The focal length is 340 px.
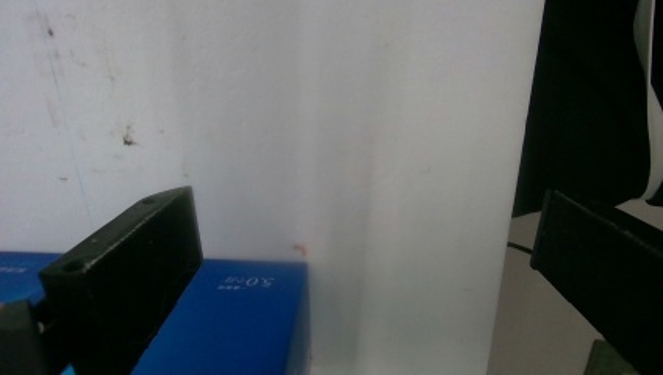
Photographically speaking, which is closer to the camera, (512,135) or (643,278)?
(643,278)

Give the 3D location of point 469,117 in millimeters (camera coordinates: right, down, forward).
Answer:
(87, -44, 213)

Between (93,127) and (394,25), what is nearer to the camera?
(394,25)

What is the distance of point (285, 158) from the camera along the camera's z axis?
22.4cm

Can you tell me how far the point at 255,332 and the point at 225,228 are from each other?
3.40 inches

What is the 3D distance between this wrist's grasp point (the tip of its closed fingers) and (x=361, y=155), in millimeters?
113

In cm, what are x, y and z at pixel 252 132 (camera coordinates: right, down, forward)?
(-5.1, -3.6, 21.9)

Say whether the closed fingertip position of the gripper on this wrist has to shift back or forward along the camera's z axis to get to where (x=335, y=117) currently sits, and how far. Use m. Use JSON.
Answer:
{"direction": "forward", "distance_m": 0.102}

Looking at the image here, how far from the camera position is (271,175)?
228mm

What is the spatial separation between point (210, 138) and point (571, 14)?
1.010ft

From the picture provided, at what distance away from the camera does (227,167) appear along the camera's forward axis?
227mm

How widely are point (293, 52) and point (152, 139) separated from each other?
109mm

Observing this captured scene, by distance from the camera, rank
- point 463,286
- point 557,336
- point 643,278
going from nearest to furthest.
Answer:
point 643,278, point 463,286, point 557,336

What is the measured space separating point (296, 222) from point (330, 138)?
0.064 meters

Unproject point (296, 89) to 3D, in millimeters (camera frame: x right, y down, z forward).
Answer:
(-22, -61, 211)

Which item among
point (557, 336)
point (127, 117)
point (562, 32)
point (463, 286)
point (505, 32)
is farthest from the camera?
point (557, 336)

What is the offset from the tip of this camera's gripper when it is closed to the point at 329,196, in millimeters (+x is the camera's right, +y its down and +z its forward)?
(-11, -2, 117)

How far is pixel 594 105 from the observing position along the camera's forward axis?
290mm

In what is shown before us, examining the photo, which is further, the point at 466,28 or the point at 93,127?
the point at 93,127

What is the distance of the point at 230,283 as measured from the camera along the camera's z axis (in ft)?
0.711

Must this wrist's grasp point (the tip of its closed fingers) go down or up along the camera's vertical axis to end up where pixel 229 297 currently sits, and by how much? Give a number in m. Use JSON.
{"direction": "down", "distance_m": 0.058}

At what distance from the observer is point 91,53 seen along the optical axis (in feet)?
0.682

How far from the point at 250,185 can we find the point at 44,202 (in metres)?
0.150

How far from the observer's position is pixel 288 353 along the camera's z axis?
165mm

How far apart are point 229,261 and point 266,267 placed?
29 mm

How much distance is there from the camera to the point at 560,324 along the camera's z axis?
106.9 cm

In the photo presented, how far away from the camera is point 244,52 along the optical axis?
0.205 metres
